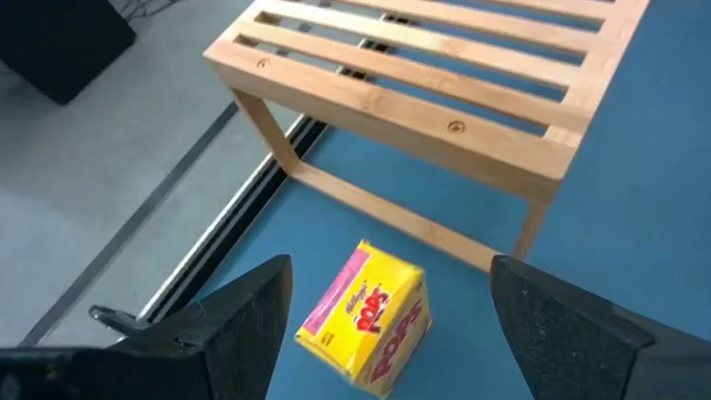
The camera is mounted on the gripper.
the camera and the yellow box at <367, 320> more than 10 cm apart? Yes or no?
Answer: Yes.
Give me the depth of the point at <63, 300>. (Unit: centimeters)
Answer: Roughly 152 cm from the viewpoint.
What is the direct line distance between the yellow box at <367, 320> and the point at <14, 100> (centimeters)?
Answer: It's about 315 cm.
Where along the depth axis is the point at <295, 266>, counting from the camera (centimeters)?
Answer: It's 36 cm away.
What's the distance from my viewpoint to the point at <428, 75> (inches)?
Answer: I'd estimate 8 in.
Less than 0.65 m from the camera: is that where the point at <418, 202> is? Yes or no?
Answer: Yes.
